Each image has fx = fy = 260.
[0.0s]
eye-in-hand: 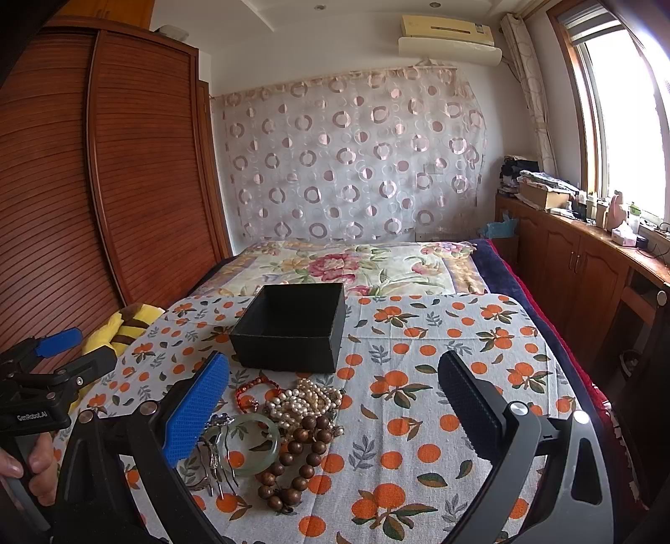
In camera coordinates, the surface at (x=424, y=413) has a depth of 224 mm.
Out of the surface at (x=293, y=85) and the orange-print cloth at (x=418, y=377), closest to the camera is the orange-print cloth at (x=418, y=377).
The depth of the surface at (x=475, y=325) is 332 mm.
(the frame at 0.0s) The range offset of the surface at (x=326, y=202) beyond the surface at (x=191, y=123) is 1071 mm.
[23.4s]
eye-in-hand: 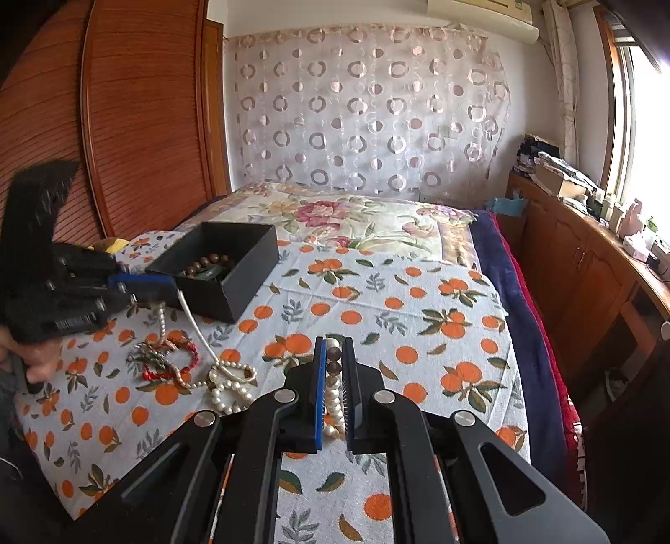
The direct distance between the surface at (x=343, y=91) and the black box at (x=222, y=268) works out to 1948 mm.
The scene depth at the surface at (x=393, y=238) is 973 mm.
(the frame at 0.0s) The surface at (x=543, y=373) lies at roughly 223 mm from the camera.
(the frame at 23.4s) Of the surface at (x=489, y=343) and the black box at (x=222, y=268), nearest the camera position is the surface at (x=489, y=343).
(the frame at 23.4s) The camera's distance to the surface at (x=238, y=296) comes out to 256 mm.
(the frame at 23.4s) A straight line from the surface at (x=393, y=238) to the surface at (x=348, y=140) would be 1281 mm long.
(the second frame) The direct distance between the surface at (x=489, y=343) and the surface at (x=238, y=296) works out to 268 mm.
